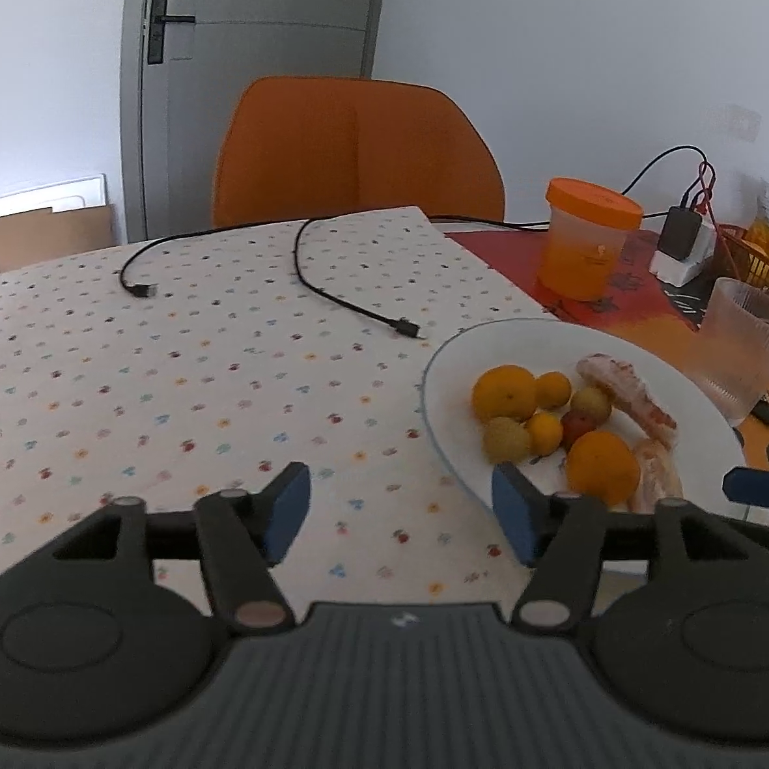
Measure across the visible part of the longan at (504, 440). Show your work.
Physical size ≈ 2.6 cm
Endpoints: (481, 440), (530, 440)
Size in the image = 530 − 481 = 49 px
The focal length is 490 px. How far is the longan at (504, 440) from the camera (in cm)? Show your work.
Depth = focal length × physical size / size in the image = 490 × 2.6 / 49 = 26.0 cm
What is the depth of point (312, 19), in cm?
130.2
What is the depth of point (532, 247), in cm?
56.4
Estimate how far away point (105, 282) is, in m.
0.36
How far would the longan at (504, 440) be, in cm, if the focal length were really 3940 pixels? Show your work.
Depth = focal length × physical size / size in the image = 3940 × 2.6 / 49 = 209.1 cm
